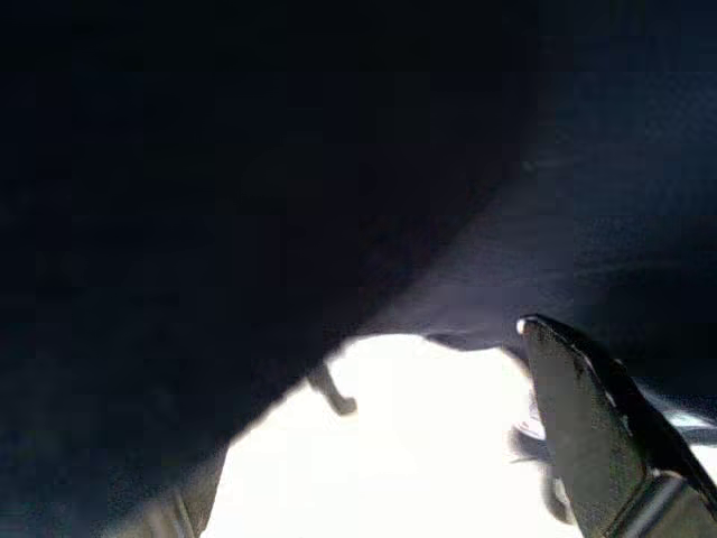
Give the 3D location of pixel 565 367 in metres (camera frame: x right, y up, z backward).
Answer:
(0.040, -0.019, -0.089)

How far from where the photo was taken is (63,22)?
0.319 feet

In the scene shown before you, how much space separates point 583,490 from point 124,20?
5.15 inches

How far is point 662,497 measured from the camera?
0.213 ft

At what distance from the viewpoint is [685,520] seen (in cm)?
6.7

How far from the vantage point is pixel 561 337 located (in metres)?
0.091

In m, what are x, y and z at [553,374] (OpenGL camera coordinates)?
(0.040, -0.022, -0.095)

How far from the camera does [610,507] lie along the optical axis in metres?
0.074

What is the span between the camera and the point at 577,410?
0.275ft

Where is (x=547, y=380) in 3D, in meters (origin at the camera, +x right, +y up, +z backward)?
(0.040, -0.024, -0.099)

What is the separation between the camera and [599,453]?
78 millimetres

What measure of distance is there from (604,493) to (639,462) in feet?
0.041

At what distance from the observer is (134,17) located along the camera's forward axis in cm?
9.7

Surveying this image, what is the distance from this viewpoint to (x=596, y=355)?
81 mm
